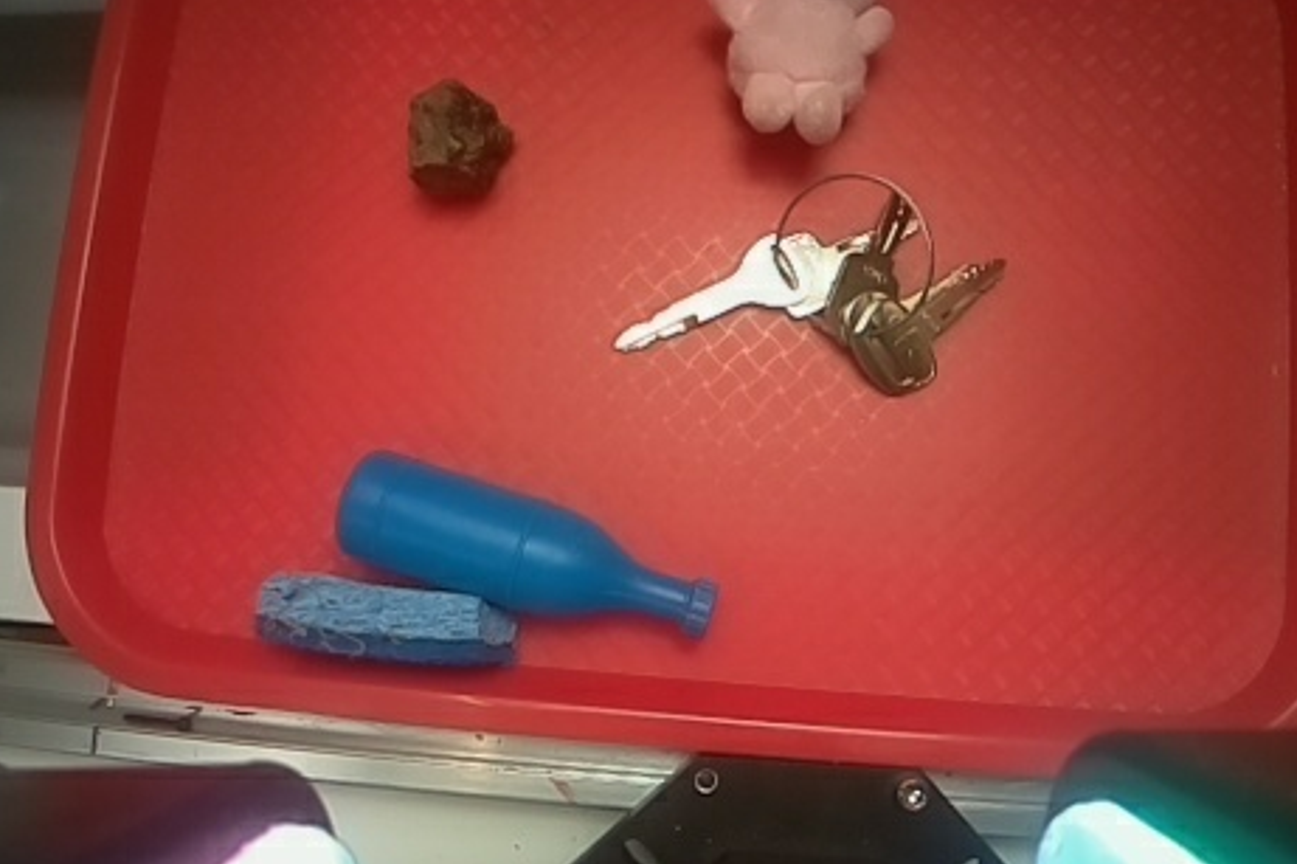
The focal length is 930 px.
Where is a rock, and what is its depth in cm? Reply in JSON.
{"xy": [459, 139], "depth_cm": 27.5}
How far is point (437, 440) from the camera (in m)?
0.300
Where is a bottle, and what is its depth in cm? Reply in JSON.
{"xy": [516, 547], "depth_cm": 26.8}
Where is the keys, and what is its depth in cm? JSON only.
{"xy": [851, 291], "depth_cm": 29.4}
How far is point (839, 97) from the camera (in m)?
0.276
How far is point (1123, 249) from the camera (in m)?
0.297
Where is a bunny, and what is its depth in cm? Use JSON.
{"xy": [806, 23], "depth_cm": 27.7}
